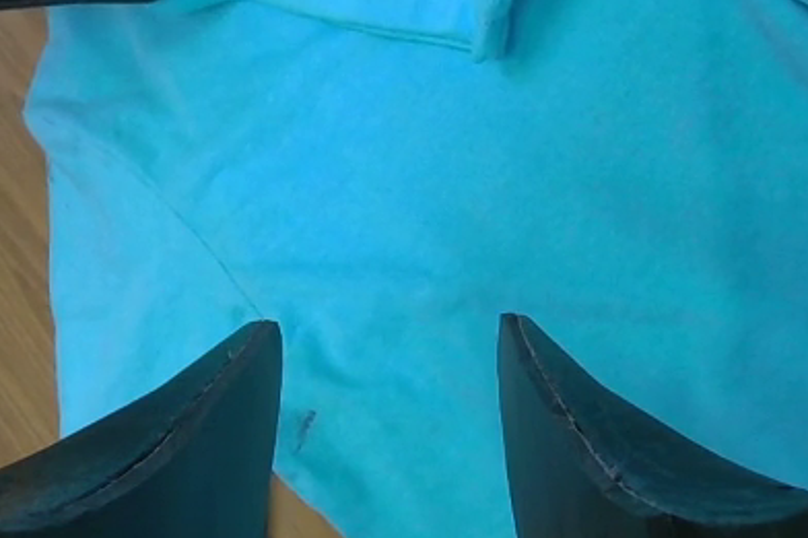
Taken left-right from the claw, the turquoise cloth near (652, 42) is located 7 cm right.
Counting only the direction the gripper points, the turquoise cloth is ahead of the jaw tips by 10 cm.
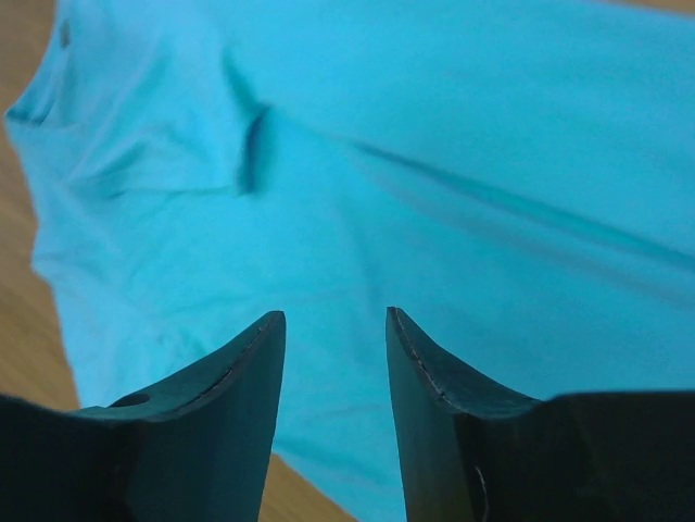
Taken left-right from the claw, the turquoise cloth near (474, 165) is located 7 cm right.
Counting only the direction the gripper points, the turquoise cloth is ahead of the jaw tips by 10 cm.
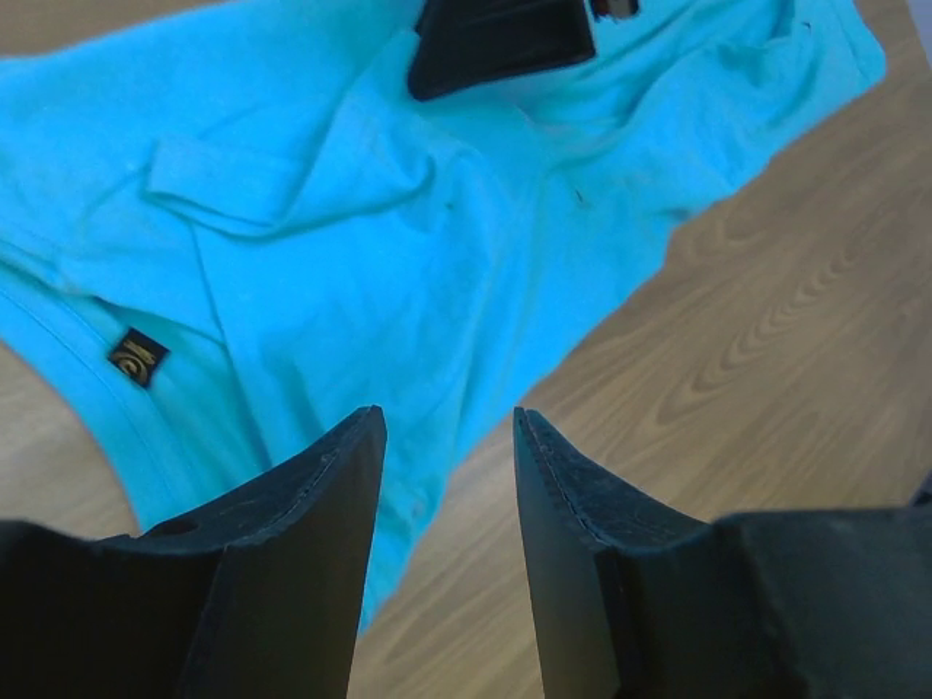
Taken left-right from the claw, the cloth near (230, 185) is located 9 cm left.
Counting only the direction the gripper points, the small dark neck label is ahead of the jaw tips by 5 cm.
